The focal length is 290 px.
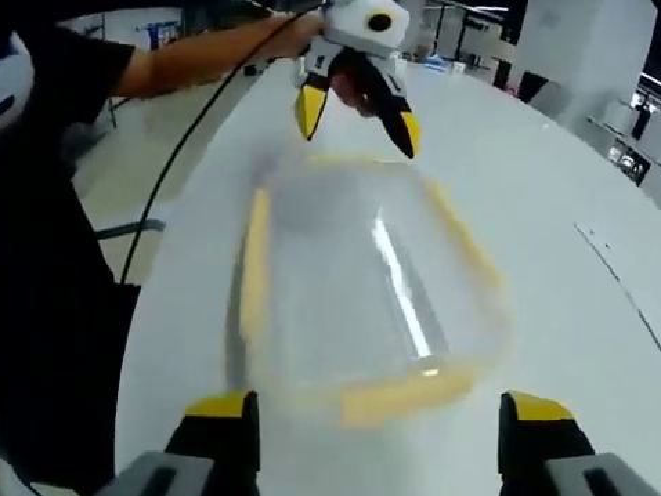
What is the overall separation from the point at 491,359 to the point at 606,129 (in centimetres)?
282.3

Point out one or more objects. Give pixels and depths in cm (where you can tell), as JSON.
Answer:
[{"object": "cable", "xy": [174, 156]}, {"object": "clear lid", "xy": [335, 265]}, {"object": "box", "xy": [362, 286], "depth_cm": 25.4}]

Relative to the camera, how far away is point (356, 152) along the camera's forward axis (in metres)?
0.453

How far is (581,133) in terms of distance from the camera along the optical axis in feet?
6.422

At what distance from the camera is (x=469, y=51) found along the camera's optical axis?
4.793m

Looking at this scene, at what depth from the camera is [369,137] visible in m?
0.506

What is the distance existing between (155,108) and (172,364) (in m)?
4.620

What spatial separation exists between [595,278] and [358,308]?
311 millimetres

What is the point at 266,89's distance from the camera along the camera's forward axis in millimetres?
829

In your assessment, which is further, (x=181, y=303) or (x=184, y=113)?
(x=184, y=113)

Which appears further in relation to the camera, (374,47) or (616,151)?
(616,151)

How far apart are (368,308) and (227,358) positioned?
0.399ft

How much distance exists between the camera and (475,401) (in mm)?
172

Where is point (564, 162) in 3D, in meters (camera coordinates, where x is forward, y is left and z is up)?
(0.544, -0.580, 0.238)

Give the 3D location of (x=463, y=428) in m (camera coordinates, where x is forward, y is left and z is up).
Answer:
(0.157, -0.088, -0.125)

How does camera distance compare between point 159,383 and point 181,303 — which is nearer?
point 159,383

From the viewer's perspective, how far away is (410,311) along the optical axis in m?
0.234

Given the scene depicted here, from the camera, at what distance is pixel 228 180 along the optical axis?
0.392 m
